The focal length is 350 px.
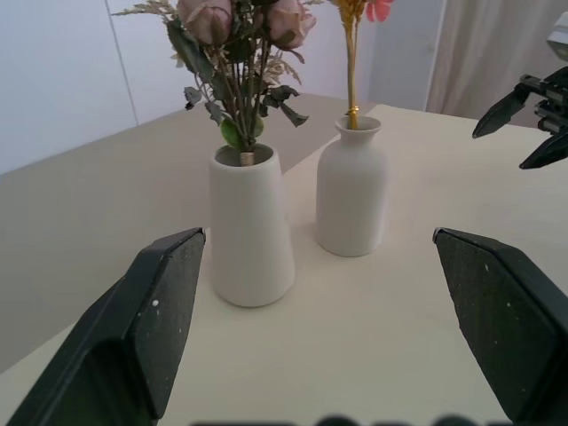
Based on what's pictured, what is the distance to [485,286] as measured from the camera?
0.255 feet

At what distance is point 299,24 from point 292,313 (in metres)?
0.24

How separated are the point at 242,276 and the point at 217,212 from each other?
0.06m

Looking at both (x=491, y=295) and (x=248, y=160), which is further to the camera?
(x=248, y=160)

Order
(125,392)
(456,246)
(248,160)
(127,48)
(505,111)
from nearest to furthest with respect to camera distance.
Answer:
(125,392) < (456,246) < (248,160) < (505,111) < (127,48)

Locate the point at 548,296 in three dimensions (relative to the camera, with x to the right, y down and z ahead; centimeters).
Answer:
(4.8, 1.5, 6.3)

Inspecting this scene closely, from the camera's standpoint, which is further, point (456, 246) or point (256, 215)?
point (256, 215)

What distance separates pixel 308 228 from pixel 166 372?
35.6 cm

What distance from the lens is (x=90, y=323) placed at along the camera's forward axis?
6.1 cm

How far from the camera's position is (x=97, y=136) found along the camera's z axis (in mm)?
660

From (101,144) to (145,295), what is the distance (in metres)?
0.68

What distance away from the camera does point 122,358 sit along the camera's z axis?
60 millimetres

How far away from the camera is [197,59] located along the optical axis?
0.24 metres

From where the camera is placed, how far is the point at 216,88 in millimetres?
264

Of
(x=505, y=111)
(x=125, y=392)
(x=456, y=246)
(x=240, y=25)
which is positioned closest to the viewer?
(x=125, y=392)

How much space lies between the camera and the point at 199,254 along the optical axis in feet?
0.33

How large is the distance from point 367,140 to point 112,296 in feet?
0.97

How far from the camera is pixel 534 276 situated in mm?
68

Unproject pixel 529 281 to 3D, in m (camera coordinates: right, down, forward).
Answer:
(0.047, 0.013, 0.066)

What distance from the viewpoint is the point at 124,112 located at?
69.5 cm

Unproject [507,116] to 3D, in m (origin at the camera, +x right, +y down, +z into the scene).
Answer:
(0.244, -0.109, 0.379)

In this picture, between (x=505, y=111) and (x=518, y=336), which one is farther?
(x=505, y=111)
